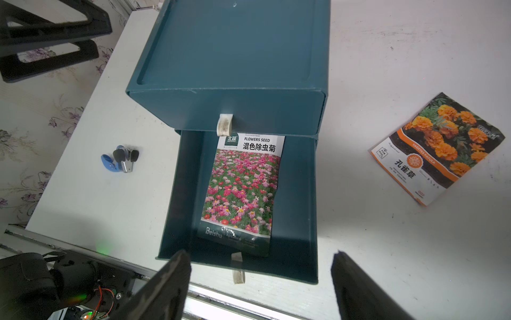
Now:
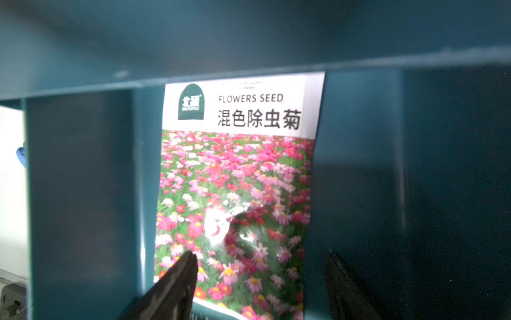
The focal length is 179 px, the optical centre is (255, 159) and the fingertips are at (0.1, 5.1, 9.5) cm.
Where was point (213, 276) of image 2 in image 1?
[233, 213]
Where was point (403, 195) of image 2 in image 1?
[309, 179]
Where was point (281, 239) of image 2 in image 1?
[264, 193]
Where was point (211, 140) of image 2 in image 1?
[239, 154]
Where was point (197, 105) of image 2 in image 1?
[235, 140]
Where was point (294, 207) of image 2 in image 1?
[270, 181]
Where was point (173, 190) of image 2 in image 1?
[218, 175]
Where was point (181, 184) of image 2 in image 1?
[223, 172]
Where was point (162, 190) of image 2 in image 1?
[212, 175]
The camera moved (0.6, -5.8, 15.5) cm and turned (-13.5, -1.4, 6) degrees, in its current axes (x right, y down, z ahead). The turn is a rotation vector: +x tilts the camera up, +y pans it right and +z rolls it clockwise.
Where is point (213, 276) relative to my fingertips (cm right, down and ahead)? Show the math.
Match in image 1: (233, 213)
Lens distortion: small
With the camera's turn undone = (233, 213) rotated by (13.5, 1.4, -6) degrees = (242, 171)
Disparity in y = 171 - 276 = -105 px
Pixels from centre = 171 - 159 = 12 px
Depth = (focal length * move down - pixels from centre * move ahead) / disparity = (179 * (-5.8) - 12 * 15.5) / (-105) = (-1038.2 - 186) / (-105) = -1224.2 / (-105) = 11.7 cm
Right of the camera: about -2.8 cm
Down from the camera: about 7.1 cm
Offset = (right, down, depth) - fingertips = (-2.8, 7.1, 11.7) - (0.1, 5.1, 9.5) = (-2.9, 2.0, 2.2) cm
Between the fingers? no
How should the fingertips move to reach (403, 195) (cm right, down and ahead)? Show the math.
Match in image 1: (309, 179)
Lens distortion: small
With the camera's turn undone = (309, 179) rotated by (13.5, 1.4, -6) degrees = (314, 131)
Disparity in x = 314 - 403 = -89 px
Pixels from centre = 314 - 255 = 59 px
Depth = (focal length * move right - pixels from centre * move ahead) / disparity = (179 * 0.6 - 59 * 15.5) / (-89) = (107.4 - 914.5) / (-89) = -807.1 / (-89) = 9.1 cm
Right of the camera = (x - centre x) * depth / focal length = (403 - 255) * 9.1 / 179 = 7.5 cm
Down from the camera = (y - centre y) * depth / focal length = (195 - 159) * 9.1 / 179 = 1.8 cm
Offset = (right, down, depth) - fingertips = (7.5, 1.8, 9.1) - (0.1, 5.1, 9.5) = (7.4, -3.3, -0.4) cm
Between the fingers? no
